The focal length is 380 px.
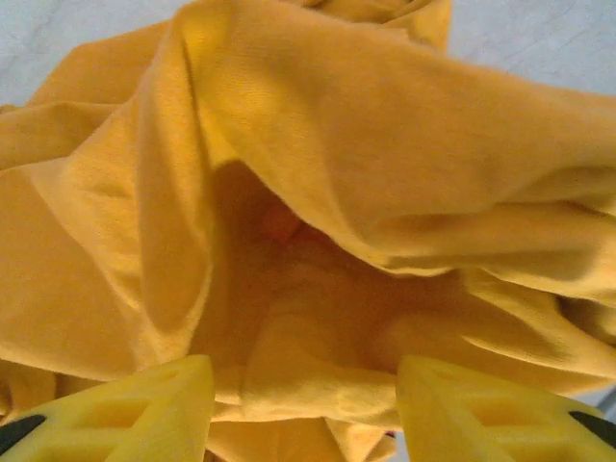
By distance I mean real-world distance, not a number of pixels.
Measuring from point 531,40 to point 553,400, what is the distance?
370mm

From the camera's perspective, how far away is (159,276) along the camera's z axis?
9.5cm

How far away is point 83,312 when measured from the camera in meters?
0.14

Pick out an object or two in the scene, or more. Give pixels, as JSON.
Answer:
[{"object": "shirt", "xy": [365, 173]}]

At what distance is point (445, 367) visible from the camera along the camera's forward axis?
0.251 feet

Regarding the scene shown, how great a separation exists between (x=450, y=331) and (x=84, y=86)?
8.12 inches

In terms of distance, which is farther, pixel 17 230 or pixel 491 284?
pixel 17 230

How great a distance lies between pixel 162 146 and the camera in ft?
0.28

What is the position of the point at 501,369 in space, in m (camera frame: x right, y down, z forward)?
(0.050, 0.034, 0.093)

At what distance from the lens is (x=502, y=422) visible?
6.4 cm

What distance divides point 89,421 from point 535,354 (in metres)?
0.09

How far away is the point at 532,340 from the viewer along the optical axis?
87mm

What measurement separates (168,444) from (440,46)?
31.8 centimetres

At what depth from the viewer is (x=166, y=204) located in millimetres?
89

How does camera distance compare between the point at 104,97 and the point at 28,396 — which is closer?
the point at 28,396

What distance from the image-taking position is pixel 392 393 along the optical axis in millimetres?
89

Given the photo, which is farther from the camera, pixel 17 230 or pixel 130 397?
pixel 17 230

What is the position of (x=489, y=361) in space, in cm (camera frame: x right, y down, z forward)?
(4.7, 3.2, 9.4)
